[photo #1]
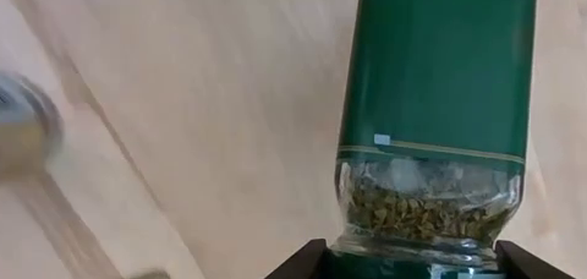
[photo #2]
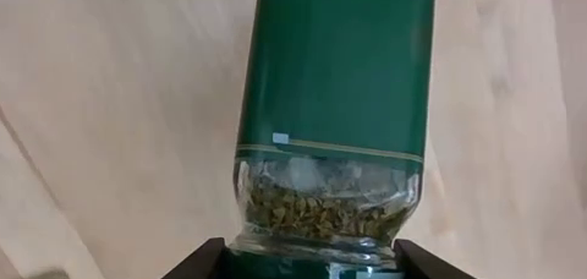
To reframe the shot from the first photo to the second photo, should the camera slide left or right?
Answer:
Right
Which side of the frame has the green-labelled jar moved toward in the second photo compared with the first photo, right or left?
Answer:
Left
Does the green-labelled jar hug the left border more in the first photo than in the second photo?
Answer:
No
